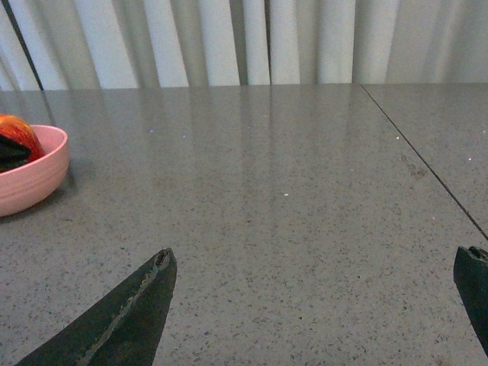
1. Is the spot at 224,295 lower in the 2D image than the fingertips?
Yes.
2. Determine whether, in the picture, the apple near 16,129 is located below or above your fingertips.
In the picture, the apple near 16,129 is above the fingertips.
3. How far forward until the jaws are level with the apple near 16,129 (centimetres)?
23.4 cm ahead.
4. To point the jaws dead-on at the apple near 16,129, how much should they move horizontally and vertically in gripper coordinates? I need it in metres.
The sideways and vertical offset from the gripper's axis to the apple near 16,129 is 0.262 m left and 0.054 m down.
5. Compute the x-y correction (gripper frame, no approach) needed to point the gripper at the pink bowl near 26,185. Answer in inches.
It's 8.9 in left and 3.3 in down in the gripper's frame.
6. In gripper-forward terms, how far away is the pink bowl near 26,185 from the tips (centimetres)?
Around 17.7 cm to go.
